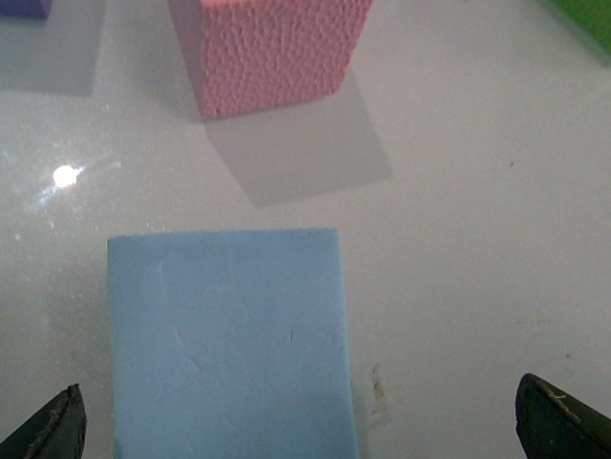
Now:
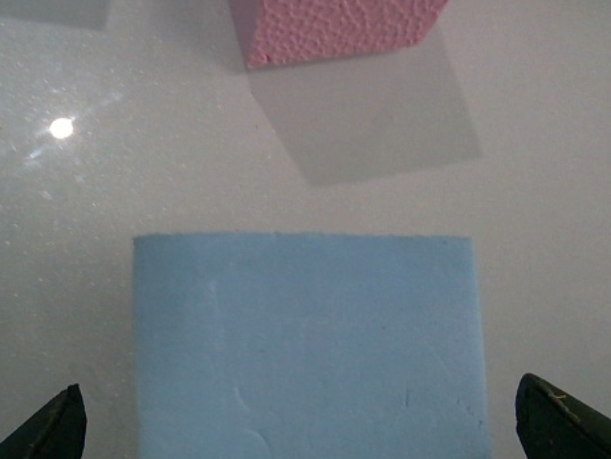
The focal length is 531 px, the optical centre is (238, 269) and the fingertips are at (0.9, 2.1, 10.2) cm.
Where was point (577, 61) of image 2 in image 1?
[466, 98]
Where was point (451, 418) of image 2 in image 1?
[321, 346]
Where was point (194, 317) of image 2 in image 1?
[147, 288]
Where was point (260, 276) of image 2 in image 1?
[191, 260]
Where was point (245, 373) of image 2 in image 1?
[182, 322]
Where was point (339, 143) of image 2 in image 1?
[278, 173]
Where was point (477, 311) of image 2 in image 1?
[341, 276]
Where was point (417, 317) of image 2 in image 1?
[298, 282]
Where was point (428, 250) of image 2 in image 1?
[307, 238]
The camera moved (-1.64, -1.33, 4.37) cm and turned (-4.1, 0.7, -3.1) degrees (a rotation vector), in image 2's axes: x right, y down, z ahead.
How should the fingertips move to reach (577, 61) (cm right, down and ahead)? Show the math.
Same point in image 1: (466, 98)
Lens distortion: small
With the camera's turn undone = (466, 98) rotated by (4.1, -0.7, 3.1) degrees = (474, 69)
Shift in x = 474 - 577 = -103 px
Pixels from centre = 474 - 238 = 236 px
Depth = (focal length · move right - pixels from centre · move ahead) / shift = (531 · (-1.64) - 236 · 4.37) / (-103) = (-870.84 - 1031.32) / (-103) = -1902.16 / (-103) = 18.5 cm
Right of the camera ≈ 12.0 cm
Down from the camera ≈ -7.3 cm
From the fingertips = (right, down, depth) - fingertips = (12.0, -7.3, 18.5) - (0.9, 2.1, 10.2) = (11.1, -9.4, 8.3) cm
Between the fingers? no
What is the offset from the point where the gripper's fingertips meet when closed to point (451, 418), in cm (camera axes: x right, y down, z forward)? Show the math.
Same point in image 1: (321, 346)
Lens distortion: small
With the camera's turn undone = (321, 346) rotated by (4.1, -0.7, 3.1) degrees = (311, 312)
Shift in x = 311 - 451 = -140 px
Pixels from centre = 311 - 238 = 73 px
Depth = (focal length · move right - pixels from centre · move ahead) / shift = (531 · (-1.64) - 73 · 4.37) / (-140) = (-870.84 - 319.01) / (-140) = -1189.85 / (-140) = 8.5 cm
Right of the camera = (x - centre x) · depth / focal length = (451 - 238) · 8.5 / 531 = 3.4 cm
Down from the camera = (y - centre y) · depth / focal length = (418 - 269) · 8.5 / 531 = 2.4 cm
From the fingertips = (right, down, depth) - fingertips = (3.4, 2.4, 8.5) - (0.9, 2.1, 10.2) = (2.5, 0.3, -1.7) cm
Between the fingers? maybe
